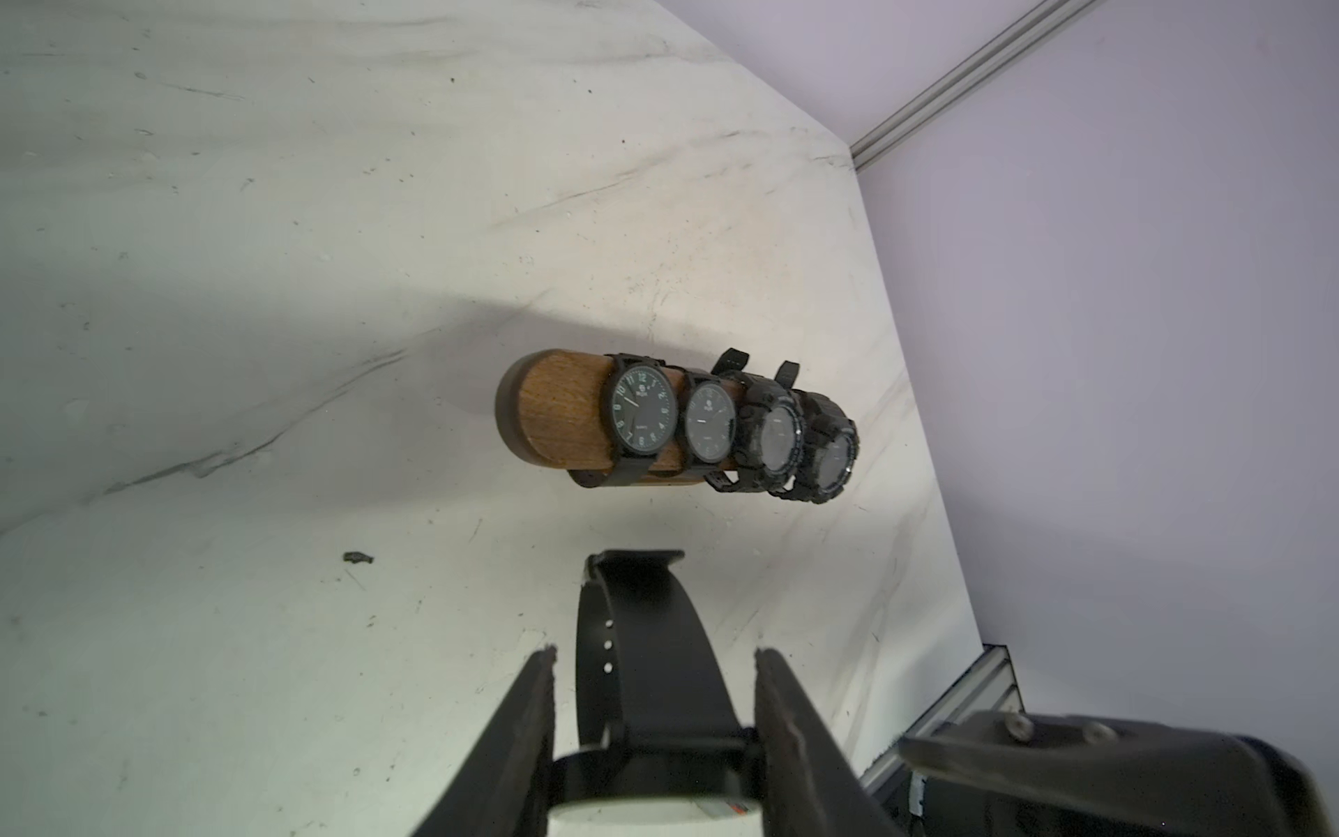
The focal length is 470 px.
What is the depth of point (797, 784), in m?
0.067
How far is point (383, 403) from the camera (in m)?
0.235
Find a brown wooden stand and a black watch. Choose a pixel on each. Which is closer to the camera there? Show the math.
Brown wooden stand: pixel (546, 408), depth ≈ 19.7 cm
Black watch: pixel (639, 405), depth ≈ 22.0 cm
Depths: 19.7 < 22.0
Closer: brown wooden stand
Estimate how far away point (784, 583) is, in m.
0.390
